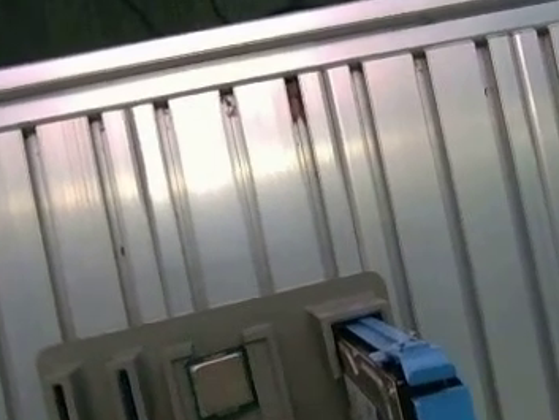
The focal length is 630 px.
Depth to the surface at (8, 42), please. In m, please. Around 1.204 m.
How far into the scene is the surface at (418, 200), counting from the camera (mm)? Estimated at 386 mm.
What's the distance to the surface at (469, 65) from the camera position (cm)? 39.3 cm or so.
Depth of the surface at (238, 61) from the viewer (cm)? Estimated at 38.2 cm.
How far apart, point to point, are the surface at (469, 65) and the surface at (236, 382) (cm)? approx 23.7 cm
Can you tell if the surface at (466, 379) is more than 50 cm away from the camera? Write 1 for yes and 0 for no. 0
